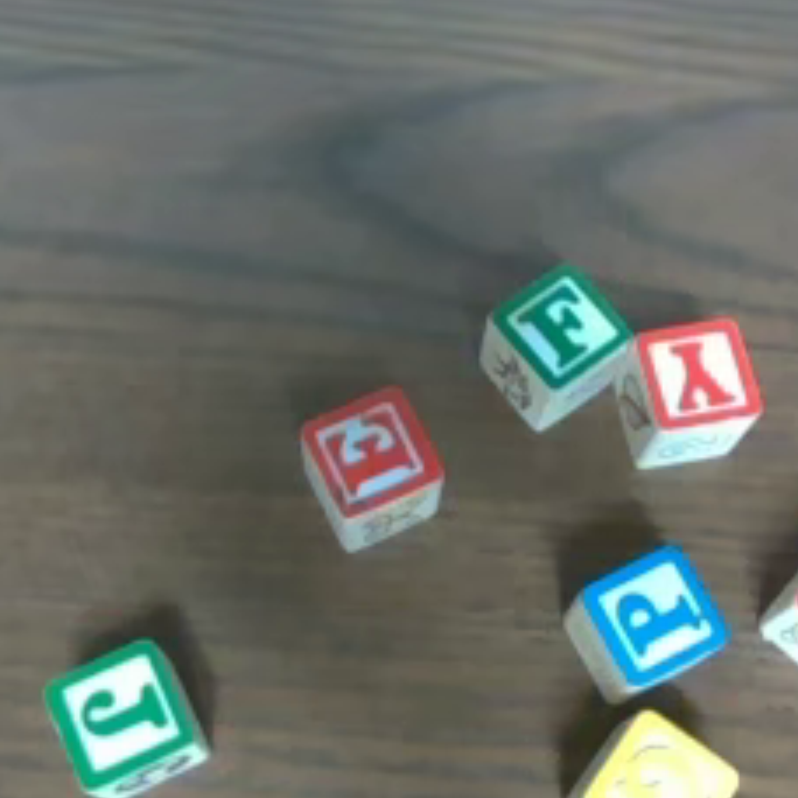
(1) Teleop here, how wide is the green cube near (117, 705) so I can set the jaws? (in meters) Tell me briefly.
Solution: About 0.03 meters, judging by the image.
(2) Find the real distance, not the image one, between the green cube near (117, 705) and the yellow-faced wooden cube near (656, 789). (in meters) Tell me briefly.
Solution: That's roughly 0.14 meters.
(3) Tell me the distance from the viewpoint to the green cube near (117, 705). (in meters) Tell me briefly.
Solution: Close to 0.28 meters.
